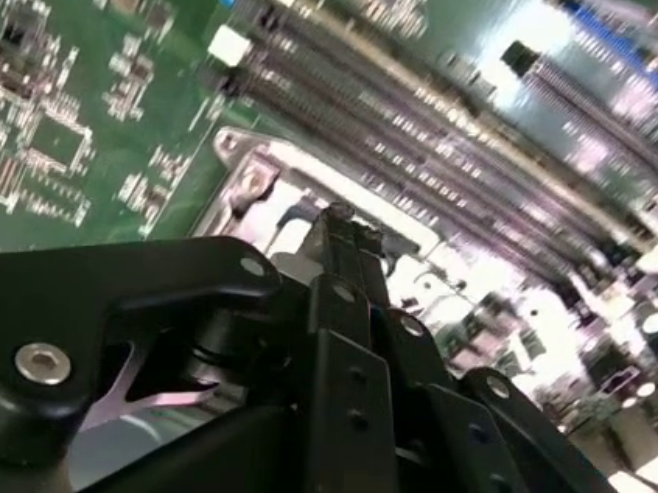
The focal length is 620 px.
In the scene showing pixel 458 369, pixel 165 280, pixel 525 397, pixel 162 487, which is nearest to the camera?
pixel 162 487

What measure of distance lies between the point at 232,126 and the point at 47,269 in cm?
11.4

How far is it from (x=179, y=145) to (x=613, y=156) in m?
0.14

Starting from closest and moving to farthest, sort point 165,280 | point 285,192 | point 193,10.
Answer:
point 165,280
point 193,10
point 285,192

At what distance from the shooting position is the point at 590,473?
102 millimetres

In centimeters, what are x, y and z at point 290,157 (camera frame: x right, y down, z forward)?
(-1.2, -2.7, 19.3)

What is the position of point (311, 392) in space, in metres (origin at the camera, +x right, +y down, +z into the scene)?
(-0.002, 0.020, 0.083)

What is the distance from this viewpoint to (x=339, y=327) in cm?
10.5

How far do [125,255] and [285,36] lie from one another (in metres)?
0.10

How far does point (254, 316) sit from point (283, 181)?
93 mm

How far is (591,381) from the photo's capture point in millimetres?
240

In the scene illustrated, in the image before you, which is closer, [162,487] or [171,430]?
[162,487]

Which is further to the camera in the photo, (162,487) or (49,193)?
(49,193)

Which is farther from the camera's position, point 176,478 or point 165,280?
point 165,280

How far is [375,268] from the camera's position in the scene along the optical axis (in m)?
0.14

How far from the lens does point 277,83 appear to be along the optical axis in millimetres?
181

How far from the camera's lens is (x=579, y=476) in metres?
0.10

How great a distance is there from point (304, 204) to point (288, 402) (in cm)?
11.3

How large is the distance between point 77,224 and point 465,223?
0.427 ft

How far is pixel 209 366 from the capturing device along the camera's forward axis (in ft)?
0.34

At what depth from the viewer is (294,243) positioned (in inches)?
7.93

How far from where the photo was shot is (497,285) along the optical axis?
222 millimetres

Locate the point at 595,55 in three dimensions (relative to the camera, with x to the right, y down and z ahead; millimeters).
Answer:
(75, -54, 184)
